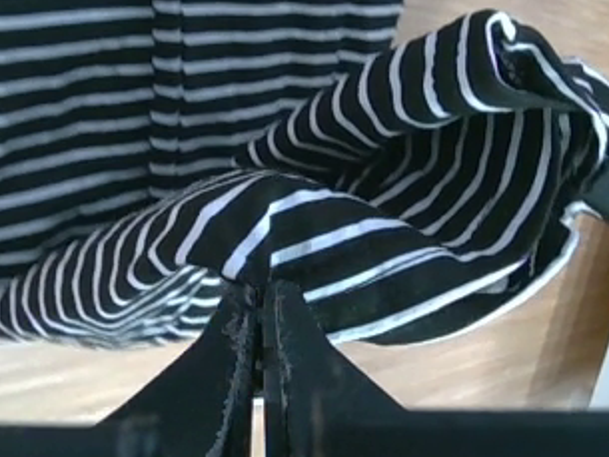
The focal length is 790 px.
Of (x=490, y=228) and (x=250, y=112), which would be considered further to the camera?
(x=250, y=112)

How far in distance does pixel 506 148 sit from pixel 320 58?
11.2 centimetres

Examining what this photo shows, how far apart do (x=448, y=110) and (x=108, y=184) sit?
0.123 metres

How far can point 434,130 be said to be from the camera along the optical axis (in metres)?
0.216

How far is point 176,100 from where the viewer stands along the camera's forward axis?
26.2 centimetres

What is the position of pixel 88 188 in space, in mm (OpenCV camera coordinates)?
(-71, -13, 257)

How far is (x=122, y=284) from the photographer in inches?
7.96

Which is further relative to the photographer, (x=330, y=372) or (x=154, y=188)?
(x=154, y=188)

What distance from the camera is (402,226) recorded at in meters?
0.179

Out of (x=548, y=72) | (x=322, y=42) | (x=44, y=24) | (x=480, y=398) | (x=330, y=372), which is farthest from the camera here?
(x=480, y=398)

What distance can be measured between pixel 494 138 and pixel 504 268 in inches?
1.52

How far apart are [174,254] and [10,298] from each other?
85 mm

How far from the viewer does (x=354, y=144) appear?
214 mm

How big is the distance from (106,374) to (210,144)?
99 millimetres

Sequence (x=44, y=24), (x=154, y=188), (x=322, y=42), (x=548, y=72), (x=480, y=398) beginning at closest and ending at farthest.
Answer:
(x=548, y=72) < (x=44, y=24) < (x=154, y=188) < (x=322, y=42) < (x=480, y=398)

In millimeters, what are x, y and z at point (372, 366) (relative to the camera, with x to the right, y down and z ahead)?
(36, 74, 427)

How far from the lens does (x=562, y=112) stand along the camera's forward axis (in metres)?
0.201

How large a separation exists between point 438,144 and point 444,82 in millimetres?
29

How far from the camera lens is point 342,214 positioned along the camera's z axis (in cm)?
16.9

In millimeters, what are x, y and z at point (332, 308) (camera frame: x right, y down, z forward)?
(6, 16, 163)

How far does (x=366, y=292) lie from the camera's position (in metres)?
0.168

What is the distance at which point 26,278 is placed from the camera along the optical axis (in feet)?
0.776

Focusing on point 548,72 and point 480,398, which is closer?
point 548,72
